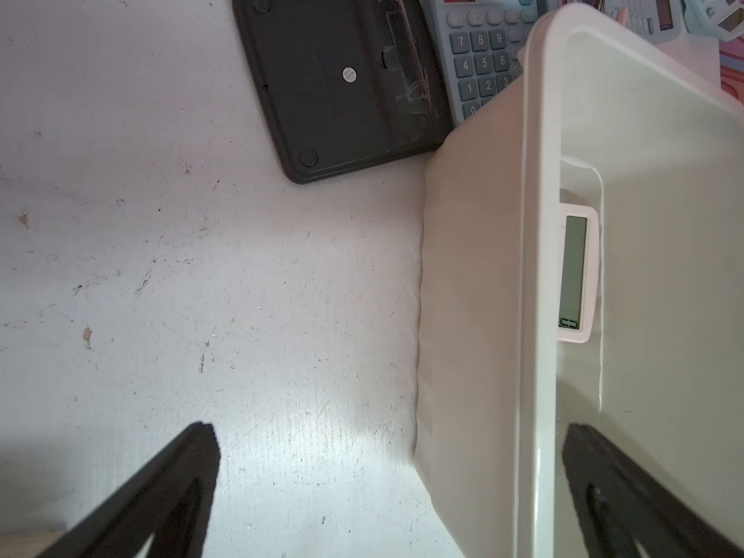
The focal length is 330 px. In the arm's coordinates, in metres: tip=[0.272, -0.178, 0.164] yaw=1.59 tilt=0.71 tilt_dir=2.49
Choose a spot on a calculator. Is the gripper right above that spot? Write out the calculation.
Calculator: at (480, 7)
Going straight down, the gripper lands at: (305, 349)
Error right in the picture: about 0.132 m
Error up in the picture: about 0.259 m
Picture right, in the arm's axes = (cos(yaw), sin(yaw)) = (cos(1.59), sin(1.59)) = (-0.019, 1.000)
Picture up, in the arm's axes = (-sin(yaw), cos(yaw)) = (-1.000, -0.019)
Move = error right * picture right + error up * picture up = 0.132 * (-0.019, 1.000) + 0.259 * (-1.000, -0.019) = (-0.262, 0.127) m
Goal = tip + move = (0.272, -0.178) + (-0.262, 0.127) = (0.010, -0.051) m
Distance to move = sqrt((-0.262)^2 + 0.127^2) = 0.291 m
Lined up (within 0.02 m)? 0.291 >= 0.02, so no
